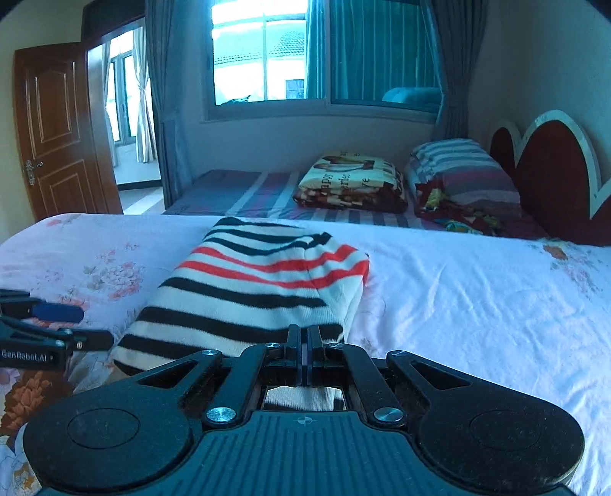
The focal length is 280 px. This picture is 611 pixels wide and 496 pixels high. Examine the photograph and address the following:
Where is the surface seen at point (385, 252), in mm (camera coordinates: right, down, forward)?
(121, -16, 430)

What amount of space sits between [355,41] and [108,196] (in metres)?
2.43

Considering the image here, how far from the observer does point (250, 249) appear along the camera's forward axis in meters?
0.34

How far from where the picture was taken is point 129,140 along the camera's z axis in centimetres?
325.3

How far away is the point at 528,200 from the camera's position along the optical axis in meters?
1.16

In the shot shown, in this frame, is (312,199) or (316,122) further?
(316,122)

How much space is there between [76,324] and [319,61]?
1973 millimetres

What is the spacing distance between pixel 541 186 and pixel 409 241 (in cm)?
121.8

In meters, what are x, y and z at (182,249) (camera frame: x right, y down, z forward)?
(-0.206, -0.022, 0.439)

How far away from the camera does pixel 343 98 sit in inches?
65.49

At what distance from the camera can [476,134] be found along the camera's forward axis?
1516 millimetres

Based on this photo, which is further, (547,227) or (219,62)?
(219,62)

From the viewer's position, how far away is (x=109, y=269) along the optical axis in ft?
1.28

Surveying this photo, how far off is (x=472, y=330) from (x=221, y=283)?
284 mm

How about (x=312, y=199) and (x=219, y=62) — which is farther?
(x=219, y=62)

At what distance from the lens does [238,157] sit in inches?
71.63

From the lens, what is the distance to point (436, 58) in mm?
1301

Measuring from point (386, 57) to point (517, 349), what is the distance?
1.99 metres

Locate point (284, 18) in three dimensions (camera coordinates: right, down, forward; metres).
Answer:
(-0.157, -1.681, 1.416)

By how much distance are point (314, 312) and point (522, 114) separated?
183.7 centimetres

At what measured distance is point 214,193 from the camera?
4.948 ft

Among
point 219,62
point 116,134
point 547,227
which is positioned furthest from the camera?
point 116,134

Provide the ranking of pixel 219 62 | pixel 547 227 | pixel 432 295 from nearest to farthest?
pixel 432 295, pixel 547 227, pixel 219 62
